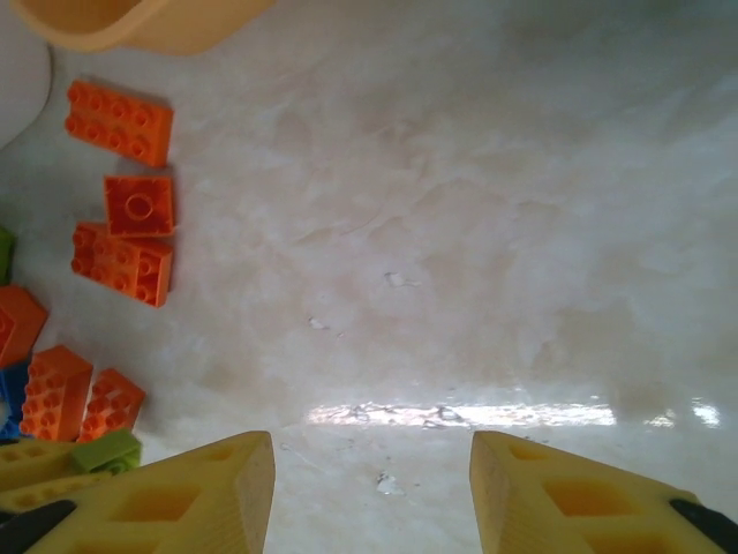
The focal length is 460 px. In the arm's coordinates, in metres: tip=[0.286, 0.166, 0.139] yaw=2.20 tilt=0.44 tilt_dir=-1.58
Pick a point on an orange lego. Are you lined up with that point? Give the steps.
Orange lego: at (117, 121)
Where the gripper would land: (467, 306)
Gap right in the picture ≈ -0.191 m
Gap up in the picture ≈ 0.092 m
Picture right, in the arm's axes = (cos(yaw), sin(yaw)) = (cos(2.20), sin(2.20)) = (-0.589, 0.808)
Picture up, in the arm's axes = (-sin(yaw), cos(yaw)) = (-0.808, -0.589)
Move = gap right × picture right + gap up × picture up = -0.191 × (-0.589, 0.808) + 0.092 × (-0.808, -0.589) = (0.038, -0.209) m
Goal = tip + move = (0.286, 0.166) + (0.038, -0.209) = (0.324, -0.043) m
Distance to move = √(0.038² + (-0.209)²) = 0.212 m
Lined up (within 0.02 m)? 0.212 ≥ 0.02, so no
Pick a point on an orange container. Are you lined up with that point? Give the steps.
Orange container: at (180, 28)
Where the gripper would land: (467, 306)
Gap right in the picture ≈ -0.113 m
Gap up in the picture ≈ 0.119 m
Picture right, in the arm's axes = (cos(yaw), sin(yaw)) = (cos(2.20), sin(2.20)) = (-0.589, 0.808)
Picture up, in the arm's axes = (-sin(yaw), cos(yaw)) = (-0.808, -0.589)
Move = gap right × picture right + gap up × picture up = -0.113 × (-0.589, 0.808) + 0.119 × (-0.808, -0.589) = (-0.030, -0.161) m
Goal = tip + move = (0.286, 0.166) + (-0.030, -0.161) = (0.256, 0.005) m
Distance to move = √((-0.030)² + (-0.161)²) = 0.164 m
Lined up (within 0.02 m)? 0.164 ≥ 0.02, so no
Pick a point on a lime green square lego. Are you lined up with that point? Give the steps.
Lime green square lego: at (113, 453)
Where the gripper would land: (467, 306)
Gap right in the picture ≈ -0.189 m
Gap up in the picture ≈ -0.091 m
Picture right, in the arm's axes = (cos(yaw), sin(yaw)) = (cos(2.20), sin(2.20)) = (-0.589, 0.808)
Picture up, in the arm's axes = (-sin(yaw), cos(yaw)) = (-0.808, -0.589)
Move = gap right × picture right + gap up × picture up = -0.189 × (-0.589, 0.808) + (-0.091) × (-0.808, -0.589) = (0.185, -0.099) m
Goal = tip + move = (0.286, 0.166) + (0.185, -0.099) = (0.471, 0.067) m
Distance to move = √(0.185² + (-0.099)²) = 0.210 m
Lined up (within 0.02 m)? 0.210 ≥ 0.02, so no
